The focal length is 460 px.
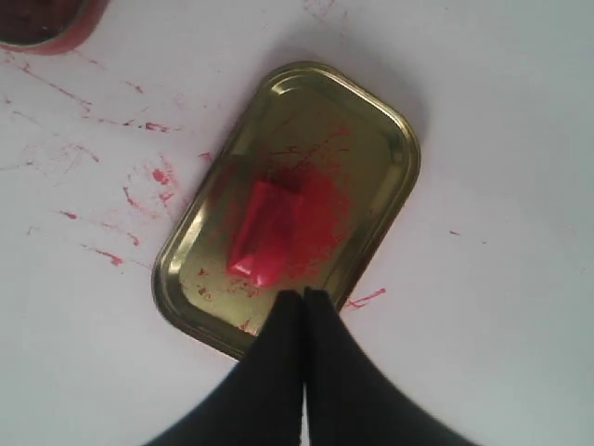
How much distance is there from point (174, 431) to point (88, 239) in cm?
16.0

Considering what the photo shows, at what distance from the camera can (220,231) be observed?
8.19 inches

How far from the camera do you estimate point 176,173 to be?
8.04 inches

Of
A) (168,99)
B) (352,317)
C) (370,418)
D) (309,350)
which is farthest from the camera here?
(352,317)

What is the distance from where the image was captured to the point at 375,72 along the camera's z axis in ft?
0.691

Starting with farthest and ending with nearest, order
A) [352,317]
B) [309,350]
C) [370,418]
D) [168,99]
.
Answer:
[352,317] > [168,99] > [309,350] > [370,418]

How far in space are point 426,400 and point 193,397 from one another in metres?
0.115

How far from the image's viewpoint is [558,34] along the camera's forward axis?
0.219 m

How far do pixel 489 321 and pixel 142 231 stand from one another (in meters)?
0.174

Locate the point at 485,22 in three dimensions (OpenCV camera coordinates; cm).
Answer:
(8.8, -8.3, 21.4)

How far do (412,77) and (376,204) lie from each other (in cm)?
6.1

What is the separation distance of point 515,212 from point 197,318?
16.1cm

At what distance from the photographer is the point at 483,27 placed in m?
0.214

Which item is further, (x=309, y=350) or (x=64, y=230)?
(x=64, y=230)

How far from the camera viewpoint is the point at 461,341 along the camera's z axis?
23.0 cm

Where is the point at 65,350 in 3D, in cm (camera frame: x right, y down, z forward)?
(-10.3, 6.6, 20.6)

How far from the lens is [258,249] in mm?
170

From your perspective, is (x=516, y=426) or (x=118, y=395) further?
(x=516, y=426)

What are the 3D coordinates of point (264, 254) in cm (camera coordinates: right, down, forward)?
(-1.1, 1.9, 16.8)

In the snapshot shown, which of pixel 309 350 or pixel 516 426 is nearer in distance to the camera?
pixel 309 350

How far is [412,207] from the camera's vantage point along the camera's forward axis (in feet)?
0.721

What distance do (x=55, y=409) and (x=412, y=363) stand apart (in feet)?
0.552

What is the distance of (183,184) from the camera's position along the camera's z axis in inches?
8.07
